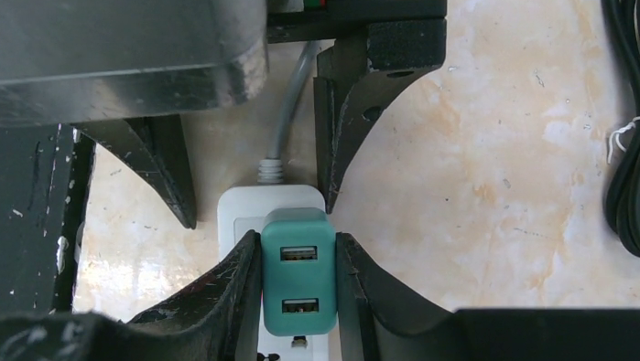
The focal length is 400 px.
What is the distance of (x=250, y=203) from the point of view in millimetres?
174

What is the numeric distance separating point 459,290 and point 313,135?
11.8 cm

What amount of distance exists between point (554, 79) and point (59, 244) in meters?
0.28

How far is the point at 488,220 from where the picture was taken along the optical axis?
223 millimetres

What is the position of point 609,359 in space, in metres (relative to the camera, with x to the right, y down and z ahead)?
(0.023, 0.015, 0.032)

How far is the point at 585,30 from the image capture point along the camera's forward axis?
8.92 inches

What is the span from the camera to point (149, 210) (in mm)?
200

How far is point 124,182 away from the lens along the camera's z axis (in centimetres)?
19.8

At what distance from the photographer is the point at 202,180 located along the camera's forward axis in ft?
0.66

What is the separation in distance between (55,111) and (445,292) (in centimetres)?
21.3

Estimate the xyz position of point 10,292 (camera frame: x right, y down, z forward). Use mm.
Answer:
(-153, 55, 190)

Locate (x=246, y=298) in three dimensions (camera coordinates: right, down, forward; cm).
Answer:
(-1.7, 2.8, 9.3)

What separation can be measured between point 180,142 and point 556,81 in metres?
0.21

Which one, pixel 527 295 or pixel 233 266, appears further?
pixel 527 295

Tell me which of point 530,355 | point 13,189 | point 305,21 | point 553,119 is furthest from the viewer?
point 553,119

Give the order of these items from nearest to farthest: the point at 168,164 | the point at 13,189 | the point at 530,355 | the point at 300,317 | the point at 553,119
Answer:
1. the point at 530,355
2. the point at 300,317
3. the point at 168,164
4. the point at 13,189
5. the point at 553,119

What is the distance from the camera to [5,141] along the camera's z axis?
0.616ft

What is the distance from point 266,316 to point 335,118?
0.07 m

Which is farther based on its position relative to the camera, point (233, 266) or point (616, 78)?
point (616, 78)

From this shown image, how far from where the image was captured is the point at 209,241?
20.4 centimetres

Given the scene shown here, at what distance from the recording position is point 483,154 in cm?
22.1

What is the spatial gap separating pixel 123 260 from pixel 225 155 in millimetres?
74

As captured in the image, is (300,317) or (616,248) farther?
(616,248)
